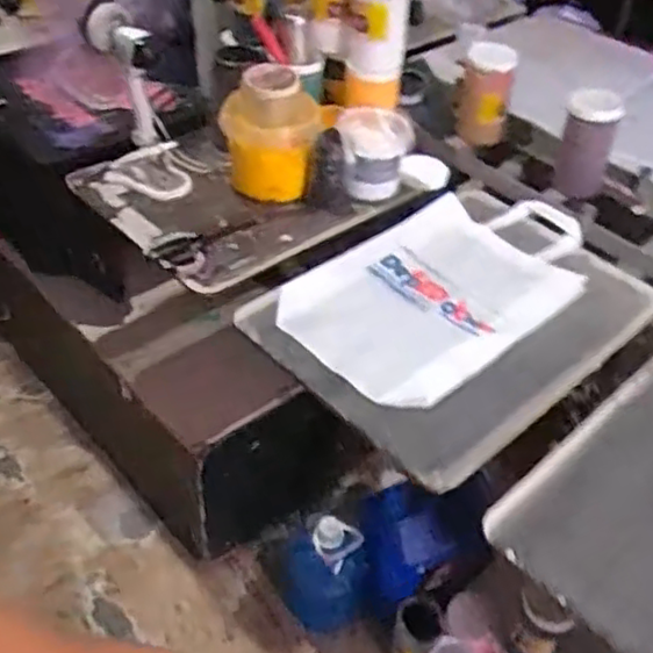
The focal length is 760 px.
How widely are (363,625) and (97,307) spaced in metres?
0.853

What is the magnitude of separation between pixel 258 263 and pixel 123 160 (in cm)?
30.9

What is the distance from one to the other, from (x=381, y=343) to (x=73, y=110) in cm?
80.4

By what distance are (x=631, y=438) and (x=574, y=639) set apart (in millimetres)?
579

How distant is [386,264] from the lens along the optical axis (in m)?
1.210

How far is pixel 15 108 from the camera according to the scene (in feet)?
4.565

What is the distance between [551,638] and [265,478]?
0.745 meters

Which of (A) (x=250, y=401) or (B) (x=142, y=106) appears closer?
(B) (x=142, y=106)

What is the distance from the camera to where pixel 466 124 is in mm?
1621

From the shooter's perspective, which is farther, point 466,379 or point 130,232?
point 130,232

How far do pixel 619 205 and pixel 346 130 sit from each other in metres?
0.553

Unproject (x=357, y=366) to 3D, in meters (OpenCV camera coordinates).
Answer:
(0.043, 0.055, 1.046)

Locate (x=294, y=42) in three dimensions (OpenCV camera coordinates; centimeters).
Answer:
(-5.4, -48.3, 130.5)

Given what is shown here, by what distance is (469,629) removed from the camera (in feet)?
4.739

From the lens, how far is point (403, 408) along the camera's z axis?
1.001 meters

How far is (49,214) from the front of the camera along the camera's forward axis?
1.530 meters

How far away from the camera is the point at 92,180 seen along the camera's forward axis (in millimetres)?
1303

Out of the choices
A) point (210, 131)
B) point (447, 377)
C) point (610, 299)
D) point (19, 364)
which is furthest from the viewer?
point (19, 364)

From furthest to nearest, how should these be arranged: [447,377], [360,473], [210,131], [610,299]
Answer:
1. [360,473]
2. [210,131]
3. [610,299]
4. [447,377]

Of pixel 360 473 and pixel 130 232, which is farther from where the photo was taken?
pixel 360 473

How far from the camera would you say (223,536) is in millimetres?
1807

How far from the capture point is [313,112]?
124.6 cm

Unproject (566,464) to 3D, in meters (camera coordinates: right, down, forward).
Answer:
(0.302, 0.173, 0.944)
